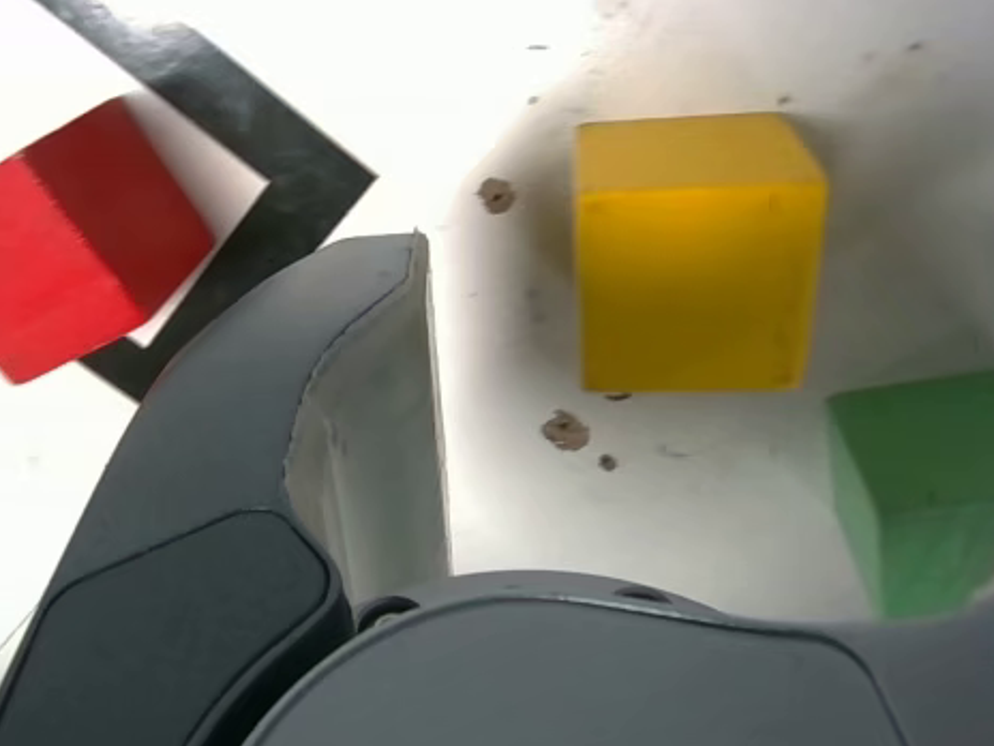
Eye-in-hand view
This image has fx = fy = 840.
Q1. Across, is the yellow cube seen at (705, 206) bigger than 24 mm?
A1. yes

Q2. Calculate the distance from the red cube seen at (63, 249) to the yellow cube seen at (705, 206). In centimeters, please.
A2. About 11.7 cm.

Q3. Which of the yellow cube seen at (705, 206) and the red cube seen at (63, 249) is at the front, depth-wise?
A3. The closer one is the yellow cube.

